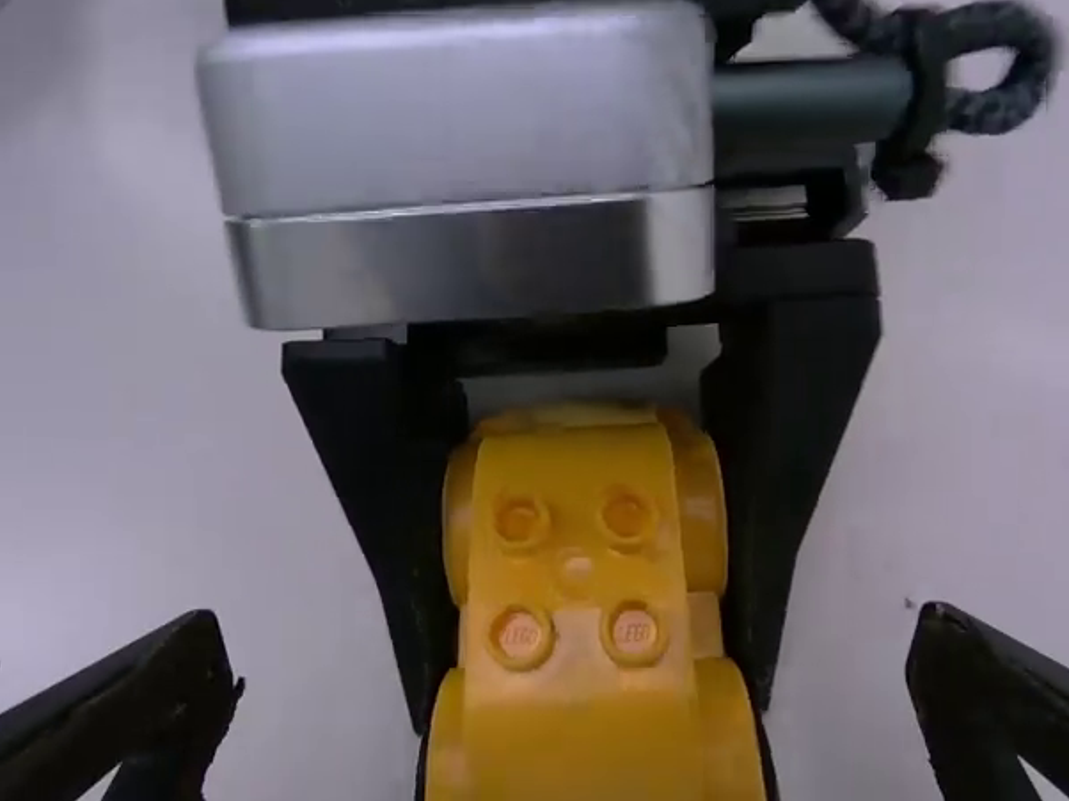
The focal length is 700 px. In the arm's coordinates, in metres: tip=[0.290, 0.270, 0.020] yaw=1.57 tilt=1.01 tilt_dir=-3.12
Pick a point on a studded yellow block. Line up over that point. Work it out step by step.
Studded yellow block: at (592, 695)
Going straight down, the gripper lands at: (572, 655)
Error right in the image ~ 0.003 m
Error up in the image ~ -0.005 m
Image right, in the arm's axes = (cos(yaw), sin(yaw)) = (cos(1.57), sin(1.57)) = (0.001, 1.000)
Image up, in the arm's axes = (-sin(yaw), cos(yaw)) = (-1.000, 0.001)
Move = error right * image right + error up * image up = 0.003 * (0.001, 1.000) + (-0.005) * (-1.000, 0.001) = (0.005, 0.003) m
New position = tip + move = (0.290, 0.270) + (0.005, 0.003) = (0.295, 0.273) m
Distance to move = sqrt(0.005**2 + 0.003**2) = 0.006 m
Lined up already (within 0.02 m)? 0.006 < 0.02, so yes
